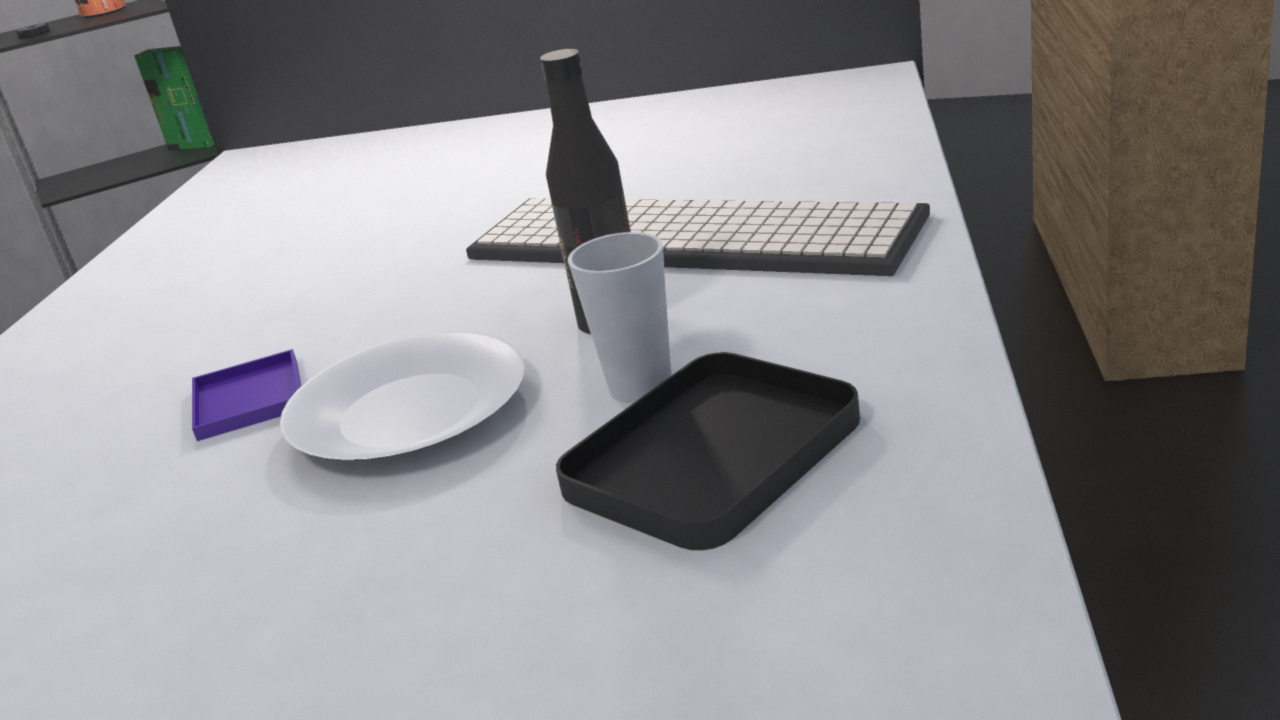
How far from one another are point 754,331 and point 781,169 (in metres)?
0.37

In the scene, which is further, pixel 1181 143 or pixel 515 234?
pixel 1181 143

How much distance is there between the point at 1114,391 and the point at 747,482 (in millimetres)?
1733

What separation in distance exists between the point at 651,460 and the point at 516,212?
508mm

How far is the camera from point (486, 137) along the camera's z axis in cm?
158.4

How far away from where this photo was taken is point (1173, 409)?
87.62 inches

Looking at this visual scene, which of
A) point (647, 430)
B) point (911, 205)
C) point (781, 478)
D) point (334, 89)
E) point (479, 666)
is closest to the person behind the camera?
point (479, 666)

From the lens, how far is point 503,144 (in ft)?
5.07

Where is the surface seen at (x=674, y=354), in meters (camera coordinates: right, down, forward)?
(0.028, -0.004, 0.969)

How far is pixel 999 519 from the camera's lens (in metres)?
0.72

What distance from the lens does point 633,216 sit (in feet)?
3.94

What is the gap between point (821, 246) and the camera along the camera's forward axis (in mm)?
1064

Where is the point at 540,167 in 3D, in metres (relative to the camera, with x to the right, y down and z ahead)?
(-0.118, -0.229, 1.439)

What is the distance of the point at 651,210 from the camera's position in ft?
3.96

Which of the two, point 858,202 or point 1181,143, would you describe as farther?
point 1181,143

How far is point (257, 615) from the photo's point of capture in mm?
757

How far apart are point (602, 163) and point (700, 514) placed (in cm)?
32.5

